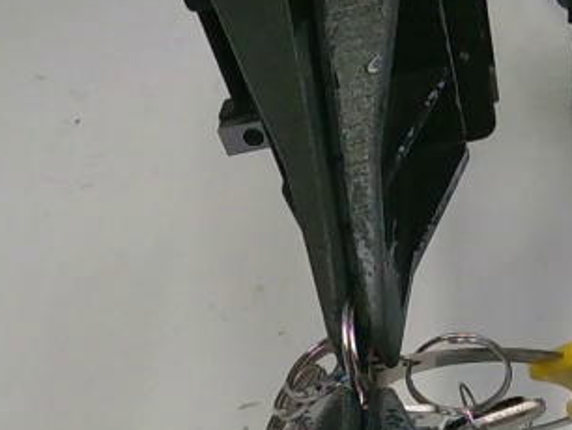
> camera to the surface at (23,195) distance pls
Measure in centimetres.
69.4 centimetres
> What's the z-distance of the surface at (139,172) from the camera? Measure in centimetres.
65.4 centimetres
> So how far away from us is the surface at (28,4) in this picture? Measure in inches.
32.2 inches
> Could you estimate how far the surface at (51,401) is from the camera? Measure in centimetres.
57.9 centimetres
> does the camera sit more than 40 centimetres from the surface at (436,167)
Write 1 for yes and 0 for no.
0
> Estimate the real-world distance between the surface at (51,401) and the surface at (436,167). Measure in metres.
0.475 metres
